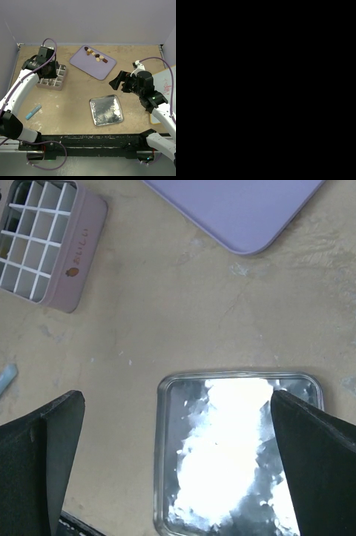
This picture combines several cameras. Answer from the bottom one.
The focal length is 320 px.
from the fingertips, is the silver tin lid at <231, 455> under 9 cm away
no
